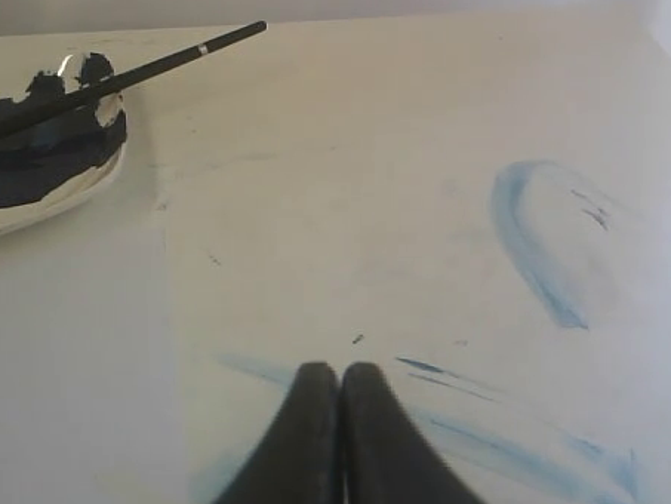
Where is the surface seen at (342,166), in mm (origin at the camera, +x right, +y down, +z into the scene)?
(5, -57, 486)

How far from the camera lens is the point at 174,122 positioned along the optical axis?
0.544 meters

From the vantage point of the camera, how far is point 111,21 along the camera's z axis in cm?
76.3

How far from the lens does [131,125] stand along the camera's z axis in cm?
54.2

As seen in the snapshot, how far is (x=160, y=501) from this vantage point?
0.287m

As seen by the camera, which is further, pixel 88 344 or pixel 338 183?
pixel 338 183

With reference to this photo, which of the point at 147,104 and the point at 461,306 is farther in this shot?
the point at 147,104

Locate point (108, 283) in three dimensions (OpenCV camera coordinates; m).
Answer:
(-0.122, 0.017, 0.394)

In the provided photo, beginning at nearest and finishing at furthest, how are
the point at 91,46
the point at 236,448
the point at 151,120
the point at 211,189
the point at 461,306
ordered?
the point at 236,448 < the point at 461,306 < the point at 211,189 < the point at 151,120 < the point at 91,46

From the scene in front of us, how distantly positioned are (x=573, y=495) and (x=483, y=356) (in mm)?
77

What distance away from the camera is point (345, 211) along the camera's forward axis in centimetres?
44.3

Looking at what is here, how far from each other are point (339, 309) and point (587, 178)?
0.198m

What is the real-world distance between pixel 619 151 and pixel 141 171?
32.1 cm

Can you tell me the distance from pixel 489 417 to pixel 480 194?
0.576ft

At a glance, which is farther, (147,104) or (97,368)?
(147,104)

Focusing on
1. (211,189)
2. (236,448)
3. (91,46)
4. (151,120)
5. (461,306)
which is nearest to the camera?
(236,448)

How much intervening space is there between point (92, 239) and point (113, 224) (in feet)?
0.056

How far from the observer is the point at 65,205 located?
435 mm

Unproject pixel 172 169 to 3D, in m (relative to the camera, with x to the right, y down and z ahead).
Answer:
(-0.110, -0.055, 0.489)

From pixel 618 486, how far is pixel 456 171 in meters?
0.239

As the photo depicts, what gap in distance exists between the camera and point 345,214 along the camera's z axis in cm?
44.0

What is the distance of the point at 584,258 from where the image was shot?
0.401 meters

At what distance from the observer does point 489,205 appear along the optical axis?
44.5 cm
